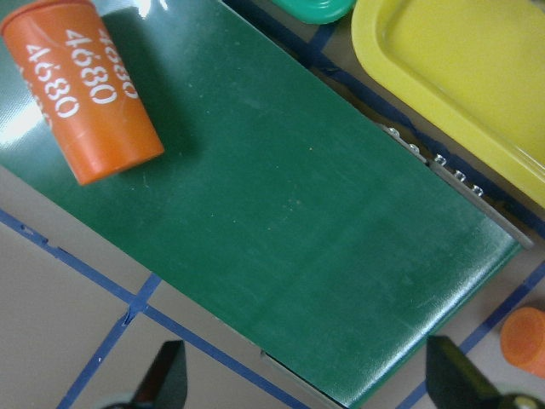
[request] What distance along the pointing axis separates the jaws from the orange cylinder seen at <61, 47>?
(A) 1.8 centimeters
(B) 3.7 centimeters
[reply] B
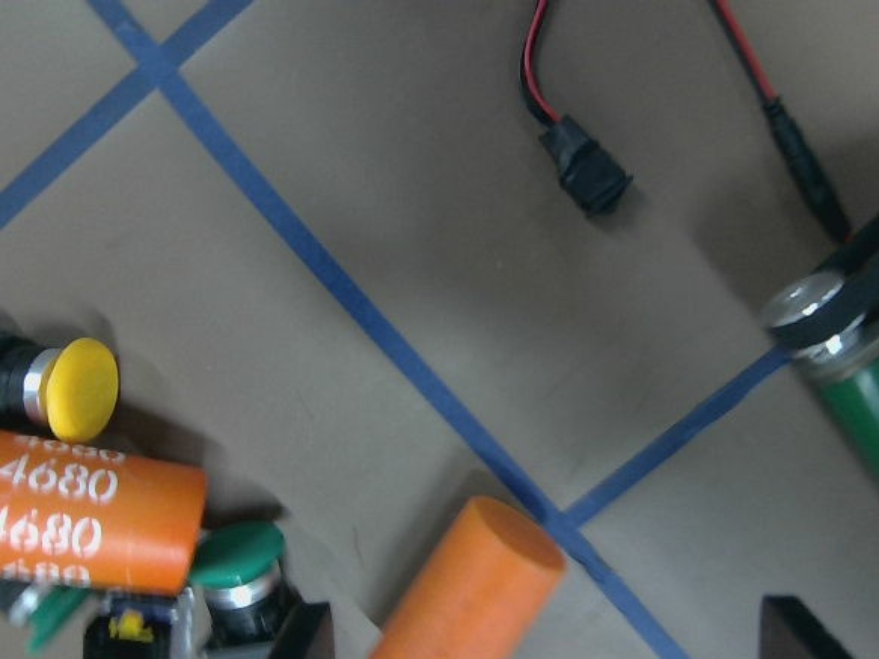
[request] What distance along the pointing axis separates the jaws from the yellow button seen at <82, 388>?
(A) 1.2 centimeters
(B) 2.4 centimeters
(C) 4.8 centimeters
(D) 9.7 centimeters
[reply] D
